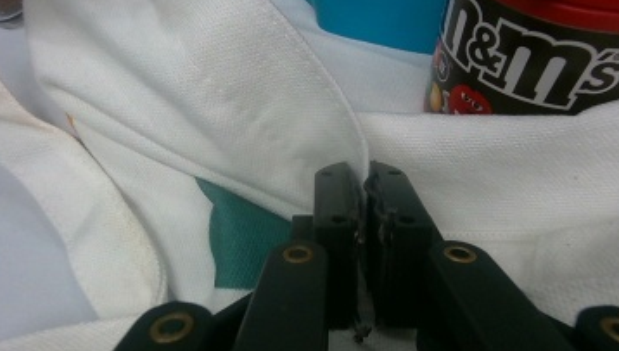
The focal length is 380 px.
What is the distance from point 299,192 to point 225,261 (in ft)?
0.08

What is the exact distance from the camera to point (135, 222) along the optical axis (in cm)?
9.9

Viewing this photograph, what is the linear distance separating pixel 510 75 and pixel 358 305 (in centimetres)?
6.9

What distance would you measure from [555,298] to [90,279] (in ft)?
0.40

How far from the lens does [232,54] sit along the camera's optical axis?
9.1 centimetres

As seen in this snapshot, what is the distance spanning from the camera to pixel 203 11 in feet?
0.29

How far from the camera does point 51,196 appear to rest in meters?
0.13

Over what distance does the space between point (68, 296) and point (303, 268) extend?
9.0cm

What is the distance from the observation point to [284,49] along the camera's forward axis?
8.9 cm

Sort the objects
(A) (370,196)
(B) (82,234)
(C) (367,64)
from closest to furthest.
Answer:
(A) (370,196), (B) (82,234), (C) (367,64)

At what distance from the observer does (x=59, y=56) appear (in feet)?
0.34

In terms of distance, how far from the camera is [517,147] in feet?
0.28

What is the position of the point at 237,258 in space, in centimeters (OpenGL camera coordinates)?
(-1.7, -2.0, -9.0)

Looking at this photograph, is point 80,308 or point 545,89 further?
point 80,308

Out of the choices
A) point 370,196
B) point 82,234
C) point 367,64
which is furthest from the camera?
point 367,64

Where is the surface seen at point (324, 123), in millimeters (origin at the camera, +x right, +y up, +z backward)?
(4, 13, -94)

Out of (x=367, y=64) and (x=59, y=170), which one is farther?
(x=367, y=64)

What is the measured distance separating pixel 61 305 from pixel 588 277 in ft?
0.46

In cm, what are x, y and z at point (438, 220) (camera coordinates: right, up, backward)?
(3.3, -1.1, -9.4)

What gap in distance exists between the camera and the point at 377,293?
77mm

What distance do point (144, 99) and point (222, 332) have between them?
0.228 ft

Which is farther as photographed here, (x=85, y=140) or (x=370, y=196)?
(x=85, y=140)

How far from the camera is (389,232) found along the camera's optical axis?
2.83 inches
